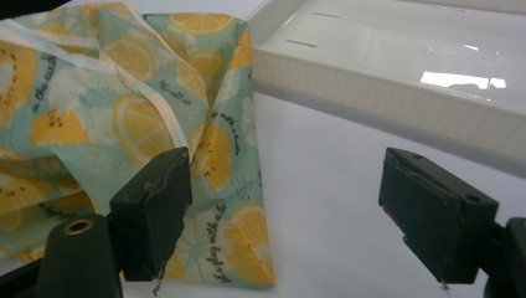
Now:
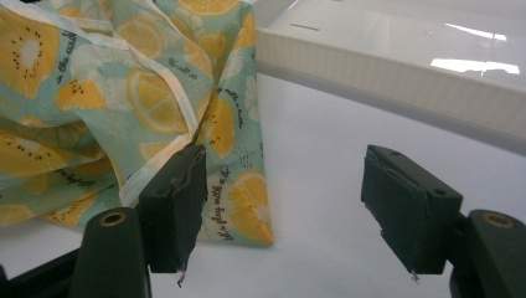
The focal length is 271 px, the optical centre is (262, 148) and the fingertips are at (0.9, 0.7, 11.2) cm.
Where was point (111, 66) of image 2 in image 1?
[96, 93]
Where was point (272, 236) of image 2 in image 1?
[273, 277]
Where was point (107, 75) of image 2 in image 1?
[90, 104]
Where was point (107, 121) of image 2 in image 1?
[89, 158]
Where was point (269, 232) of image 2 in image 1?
[271, 273]
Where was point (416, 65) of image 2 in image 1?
[422, 86]
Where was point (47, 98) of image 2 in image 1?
[21, 130]
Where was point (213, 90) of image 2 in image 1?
[208, 115]
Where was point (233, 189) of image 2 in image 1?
[231, 226]
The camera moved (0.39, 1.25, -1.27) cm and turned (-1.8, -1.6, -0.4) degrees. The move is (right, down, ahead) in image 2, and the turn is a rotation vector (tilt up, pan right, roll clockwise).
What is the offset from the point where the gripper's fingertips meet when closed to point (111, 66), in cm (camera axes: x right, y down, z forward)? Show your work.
Same point in image 1: (96, 93)
Lens distortion: small
Without the rotation = (96, 93) rotated by (1.8, 1.6, 0.4) degrees = (106, 84)
Parallax in y = 84 − 66 = 18 px
Pixels from centre = 84 − 148 = -64 px
Depth = (focal length × move down − pixels from centre × move ahead) ÷ parallax = (271 × 1.25 − (-64) × (-1.27)) ÷ 18 = (338.75 − 81.28) ÷ 18 = 257.47 ÷ 18 = 14.3 cm
Right of the camera = (x − centre x) × depth ÷ focal length = (111 − 262) × 14.3 ÷ 271 = -8.0 cm
Down from the camera = (y − centre y) × depth ÷ focal length = (66 − 148) × 14.3 ÷ 271 = -4.3 cm
From the fingertips = (right, down, depth) − fingertips = (-8.0, -4.3, 14.3) − (0.9, 0.7, 11.2) = (-8.9, -5.0, 3.1) cm
Is that point where the fingertips would close? no
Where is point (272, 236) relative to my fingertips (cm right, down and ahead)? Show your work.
Same point in image 1: (273, 277)
Lens distortion: small
Without the rotation = (273, 277) rotated by (1.8, 1.6, 0.4) degrees = (280, 267)
Parallax in y = 267 − 236 = 31 px
Pixels from centre = 267 − 148 = 119 px
Depth = (focal length × move down − pixels from centre × move ahead) ÷ parallax = (271 × 1.25 − 119 × (-1.27)) ÷ 31 = (338.75 − (-151.13)) ÷ 31 = 489.88 ÷ 31 = 15.8 cm
Right of the camera = (x − centre x) × depth ÷ focal length = (272 − 262) × 15.8 ÷ 271 = 0.6 cm
Down from the camera = (y − centre y) × depth ÷ focal length = (236 − 148) × 15.8 ÷ 271 = 5.1 cm
From the fingertips = (right, down, depth) − fingertips = (0.6, 5.1, 15.8) − (0.9, 0.7, 11.2) = (-0.3, 4.4, 4.6) cm
Is that point where the fingertips would close? no
